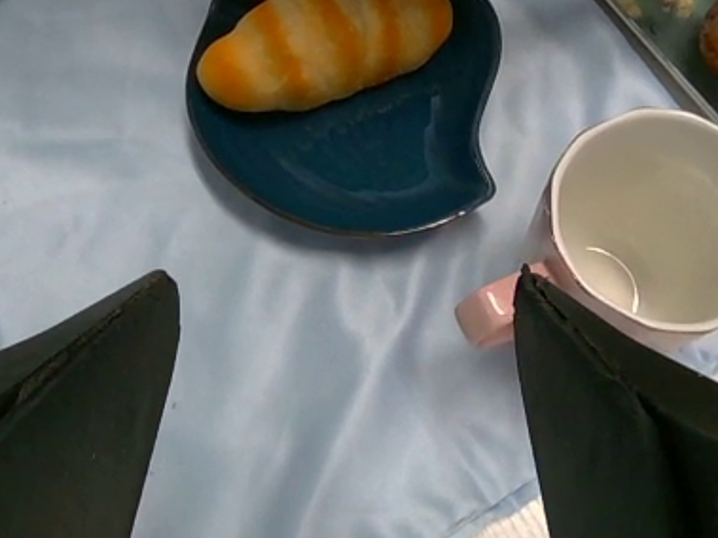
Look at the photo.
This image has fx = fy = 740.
Question: How far is the spot at (76, 201) from where the picture was taken, in millimetres? Leave out the unit.
Answer: 371

Question: Estimate how far the spot at (199, 252) lies from the spot at (520, 188) in the physical scene. In millimetres, please. Leave out the unit.
Answer: 161

Question: I need to know which of the spot at (120, 489) and the spot at (364, 364) is farther from the camera.
Answer: spot at (364, 364)

